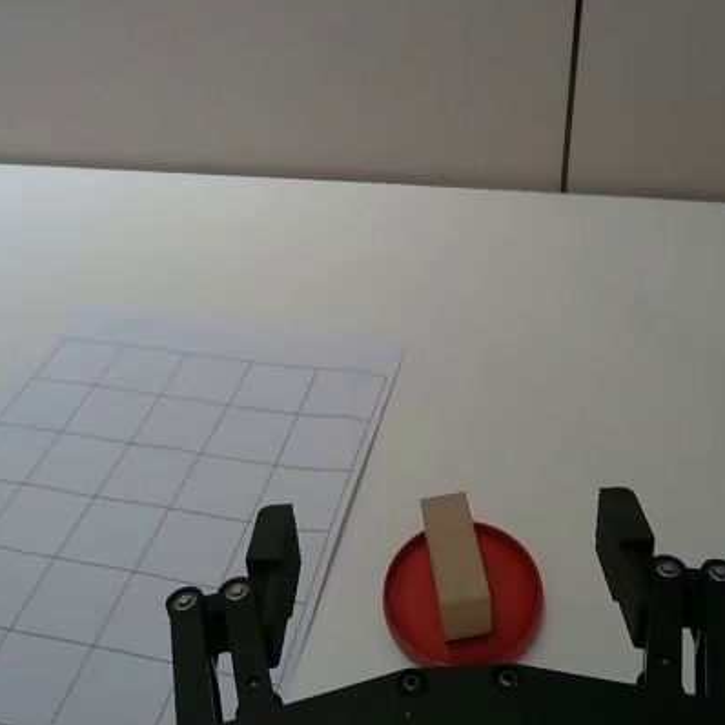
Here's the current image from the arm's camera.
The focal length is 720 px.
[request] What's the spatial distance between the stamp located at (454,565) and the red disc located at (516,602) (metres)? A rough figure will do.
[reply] My estimate is 0.04 m.
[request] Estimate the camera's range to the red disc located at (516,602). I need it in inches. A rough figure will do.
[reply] 11 in from the camera.
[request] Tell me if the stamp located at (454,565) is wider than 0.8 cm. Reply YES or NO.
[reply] YES
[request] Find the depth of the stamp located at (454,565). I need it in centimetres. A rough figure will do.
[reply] 27 cm from the camera.
